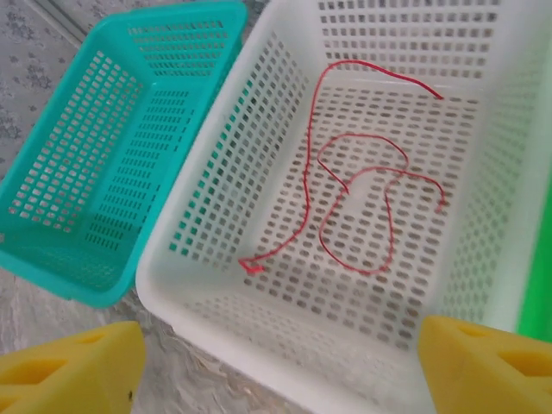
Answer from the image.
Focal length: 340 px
the white basket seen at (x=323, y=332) distance from viewpoint (centimeters): 30.1
the white basket lateral side vs the fingertips: right
